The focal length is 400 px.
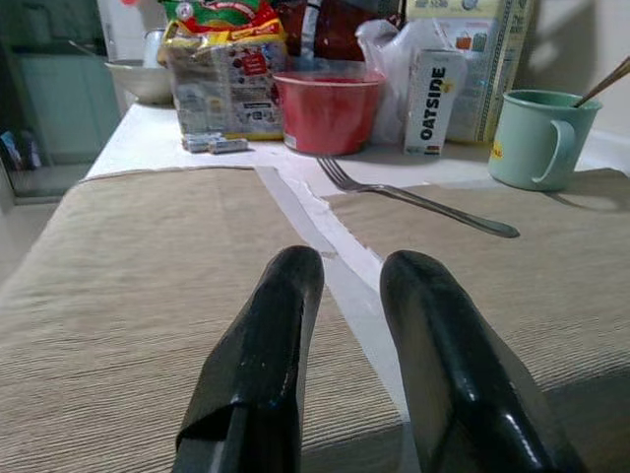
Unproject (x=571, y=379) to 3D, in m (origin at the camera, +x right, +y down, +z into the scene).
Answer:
(0.116, 0.066, 0.183)

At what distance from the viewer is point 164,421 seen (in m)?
0.154

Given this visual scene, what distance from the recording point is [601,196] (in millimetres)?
377

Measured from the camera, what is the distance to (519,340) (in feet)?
0.663

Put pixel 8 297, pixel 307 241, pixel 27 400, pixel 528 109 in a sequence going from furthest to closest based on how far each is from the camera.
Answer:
pixel 528 109 > pixel 307 241 > pixel 8 297 > pixel 27 400

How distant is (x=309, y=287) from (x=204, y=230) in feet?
0.744

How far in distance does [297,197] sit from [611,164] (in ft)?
1.201

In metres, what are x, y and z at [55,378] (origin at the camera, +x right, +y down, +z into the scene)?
(-0.112, 0.061, 0.169)

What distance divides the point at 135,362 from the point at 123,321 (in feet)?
0.105

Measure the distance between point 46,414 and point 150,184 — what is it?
0.823 feet

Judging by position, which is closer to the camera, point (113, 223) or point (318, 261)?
point (318, 261)

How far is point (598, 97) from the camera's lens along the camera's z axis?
0.477 metres

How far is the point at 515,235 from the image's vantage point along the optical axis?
30.4cm

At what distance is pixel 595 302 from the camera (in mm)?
232

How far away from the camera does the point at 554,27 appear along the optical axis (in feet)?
1.717

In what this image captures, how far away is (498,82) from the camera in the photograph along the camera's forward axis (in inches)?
19.62

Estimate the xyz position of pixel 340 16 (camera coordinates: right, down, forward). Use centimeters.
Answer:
(2.7, -29.1, 52.6)

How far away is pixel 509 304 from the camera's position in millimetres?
228

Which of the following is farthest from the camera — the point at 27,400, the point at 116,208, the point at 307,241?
the point at 116,208

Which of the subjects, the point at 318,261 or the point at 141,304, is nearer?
the point at 318,261

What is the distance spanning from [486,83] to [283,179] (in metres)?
0.289

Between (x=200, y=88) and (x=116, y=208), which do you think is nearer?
(x=116, y=208)

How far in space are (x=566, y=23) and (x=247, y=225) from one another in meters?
0.498
